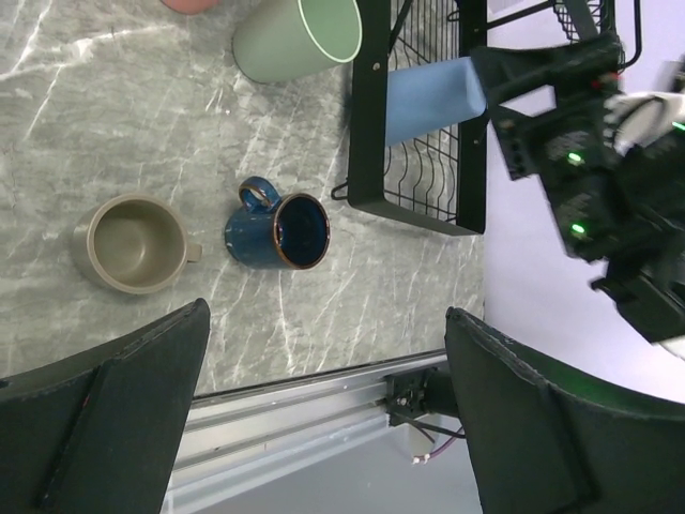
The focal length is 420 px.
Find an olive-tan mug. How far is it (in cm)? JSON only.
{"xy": [132, 246], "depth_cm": 31.4}
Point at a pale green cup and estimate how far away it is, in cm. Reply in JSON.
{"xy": [289, 40], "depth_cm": 33.6}
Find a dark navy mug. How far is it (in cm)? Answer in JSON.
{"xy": [276, 232], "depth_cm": 32.9}
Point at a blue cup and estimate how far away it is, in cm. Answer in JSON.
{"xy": [436, 95], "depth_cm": 43.7}
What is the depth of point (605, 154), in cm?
31.8
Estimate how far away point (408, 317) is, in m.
0.62
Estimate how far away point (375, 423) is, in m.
0.55
